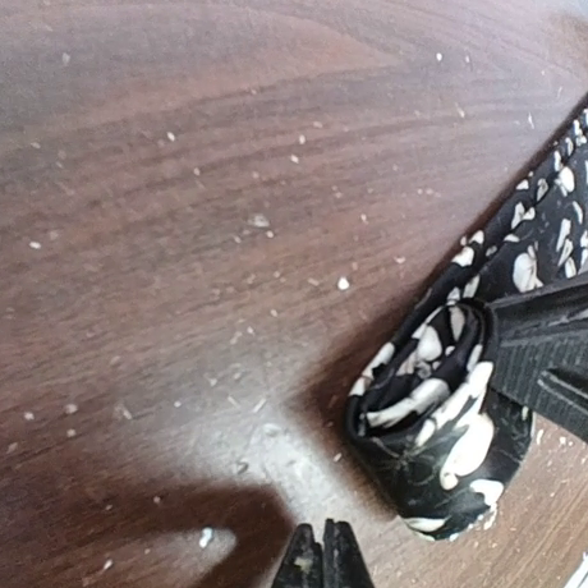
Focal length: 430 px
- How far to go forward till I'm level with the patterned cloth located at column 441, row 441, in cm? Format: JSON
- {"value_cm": 1.0}
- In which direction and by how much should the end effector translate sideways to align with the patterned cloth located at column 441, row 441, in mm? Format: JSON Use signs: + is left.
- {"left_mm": -27}
